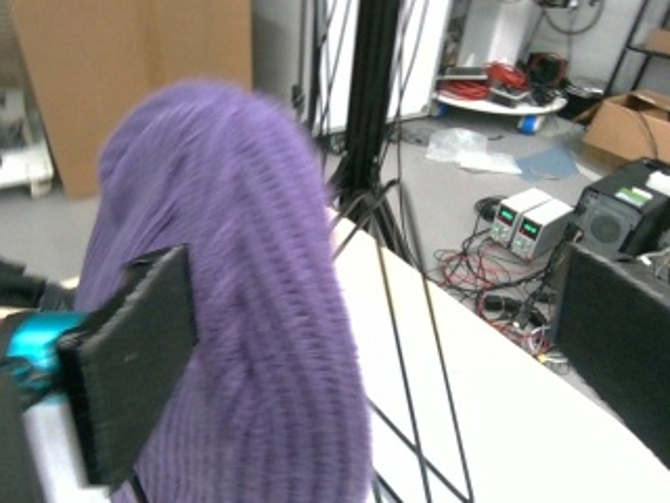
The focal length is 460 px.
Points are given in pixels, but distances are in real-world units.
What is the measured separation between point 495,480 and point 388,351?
0.118 meters

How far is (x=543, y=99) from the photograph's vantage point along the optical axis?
2.591 metres

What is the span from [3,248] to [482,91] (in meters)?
2.374

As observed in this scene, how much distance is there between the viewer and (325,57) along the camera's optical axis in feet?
3.498

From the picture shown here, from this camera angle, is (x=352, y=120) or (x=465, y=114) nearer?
(x=352, y=120)

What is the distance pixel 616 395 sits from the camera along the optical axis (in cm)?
8.5

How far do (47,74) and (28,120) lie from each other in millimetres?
421

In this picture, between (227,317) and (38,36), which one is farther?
(38,36)

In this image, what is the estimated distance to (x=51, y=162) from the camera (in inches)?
65.32

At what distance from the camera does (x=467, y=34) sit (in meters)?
2.637

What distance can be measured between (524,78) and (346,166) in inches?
65.67

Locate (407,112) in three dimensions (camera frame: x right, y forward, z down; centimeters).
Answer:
(35.9, 227.1, -69.5)

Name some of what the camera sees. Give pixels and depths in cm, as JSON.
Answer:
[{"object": "hat", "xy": [239, 273], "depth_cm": 11.7}]

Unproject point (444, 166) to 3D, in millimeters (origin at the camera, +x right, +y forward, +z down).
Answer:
(526, 2188, -407)

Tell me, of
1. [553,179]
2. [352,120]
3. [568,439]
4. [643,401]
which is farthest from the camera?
[553,179]

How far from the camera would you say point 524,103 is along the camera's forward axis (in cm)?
251.7

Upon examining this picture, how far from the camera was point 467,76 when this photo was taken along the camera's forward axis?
256.6 cm

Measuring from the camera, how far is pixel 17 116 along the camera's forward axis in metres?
1.655
